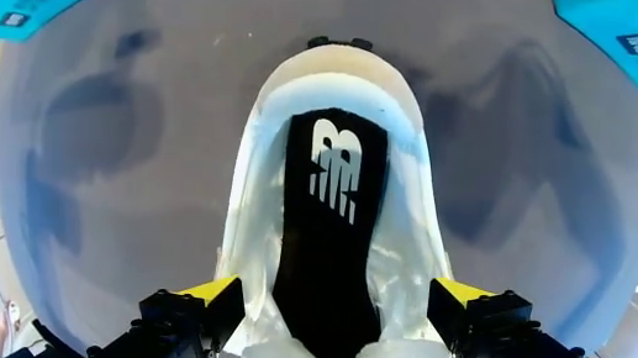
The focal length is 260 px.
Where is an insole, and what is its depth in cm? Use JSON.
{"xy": [337, 151], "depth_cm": 14.2}
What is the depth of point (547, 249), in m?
0.22
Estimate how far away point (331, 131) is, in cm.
13.9
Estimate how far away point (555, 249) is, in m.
0.22
